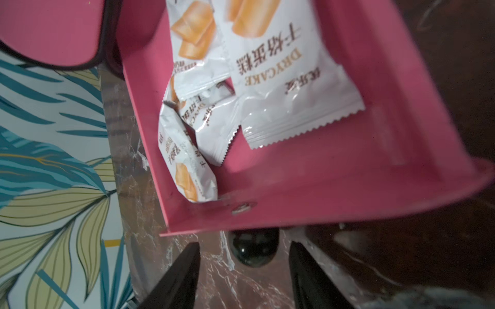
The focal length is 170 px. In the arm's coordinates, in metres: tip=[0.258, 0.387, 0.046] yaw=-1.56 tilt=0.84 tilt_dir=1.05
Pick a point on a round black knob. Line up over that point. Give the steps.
Round black knob: pixel (253, 249)
Going straight down, the gripper lands at: (244, 251)
Offset right in the image ≈ 0.008 m
Offset up in the image ≈ 0.005 m
Image right, in the arm's axes = (cos(yaw), sin(yaw)) = (cos(-1.56), sin(-1.56)) = (0.011, -1.000)
Image up, in the arm's axes = (-sin(yaw), cos(yaw)) = (1.000, 0.011)
Move = offset right * image right + offset up * image up = 0.008 * (0.011, -1.000) + 0.005 * (1.000, 0.011) = (0.005, -0.008) m
Goal = tip + move = (0.258, 0.387) + (0.005, -0.008) = (0.263, 0.379) m
Length of the move = sqrt(0.005^2 + (-0.008)^2) = 0.009 m
Lined up before moving (within 0.02 m)? 0.009 < 0.02, so yes
